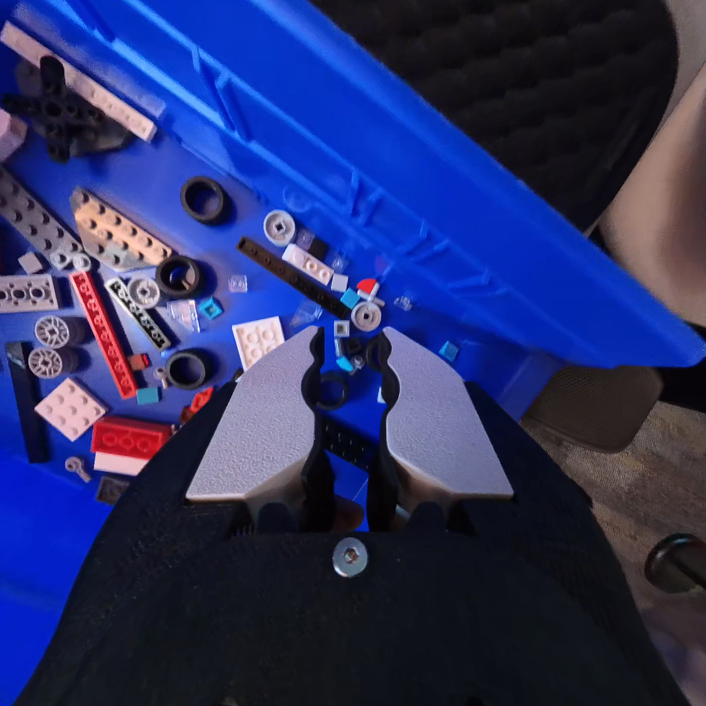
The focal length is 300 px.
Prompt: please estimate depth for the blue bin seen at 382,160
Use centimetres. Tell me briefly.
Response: Looks like 7 cm.

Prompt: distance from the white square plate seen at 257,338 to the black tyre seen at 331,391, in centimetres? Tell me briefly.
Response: Looks like 5 cm.

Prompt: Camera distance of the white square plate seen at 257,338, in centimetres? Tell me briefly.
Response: Around 15 cm.

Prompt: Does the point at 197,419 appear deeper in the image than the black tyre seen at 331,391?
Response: no

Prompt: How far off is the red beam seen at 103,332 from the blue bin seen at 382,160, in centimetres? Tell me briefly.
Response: It's about 16 cm.

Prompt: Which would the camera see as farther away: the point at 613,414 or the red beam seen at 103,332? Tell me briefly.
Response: That would be the point at 613,414.

